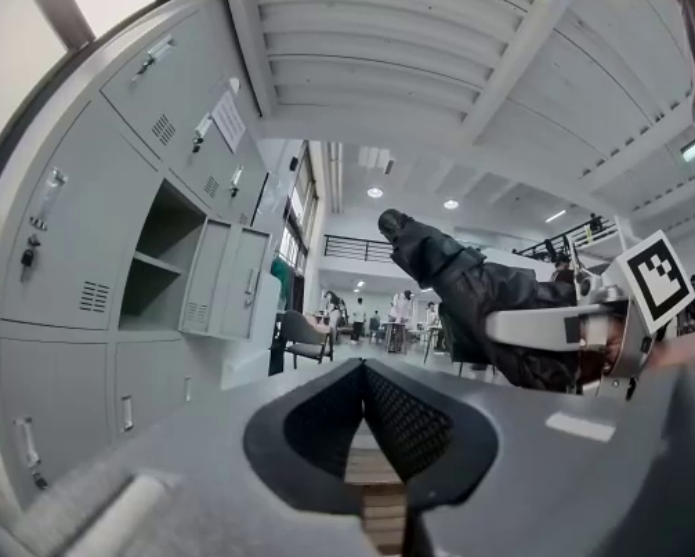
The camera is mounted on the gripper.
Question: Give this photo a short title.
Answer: Gripper beside lockers in a busy workspace

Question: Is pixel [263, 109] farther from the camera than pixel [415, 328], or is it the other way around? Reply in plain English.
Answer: Comparing pixel [415, 328] and pixel [263, 109], the more distant object is pixel [415, 328].

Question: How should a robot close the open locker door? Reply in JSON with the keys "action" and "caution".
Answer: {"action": "push the door gently around its hinge until it shuts", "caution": "check that nothing is caught in the opening first"}

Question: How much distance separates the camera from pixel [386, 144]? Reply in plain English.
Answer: Relative to the camera, pixel [386, 144] sits at a depth of 1.67 m.

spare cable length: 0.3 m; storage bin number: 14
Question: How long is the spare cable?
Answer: 0.3 m

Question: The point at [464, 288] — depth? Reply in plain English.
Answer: The distance from the camera to the point at [464, 288] is 0.17 m.

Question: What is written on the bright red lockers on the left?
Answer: The lockers on the left are grey, not red.

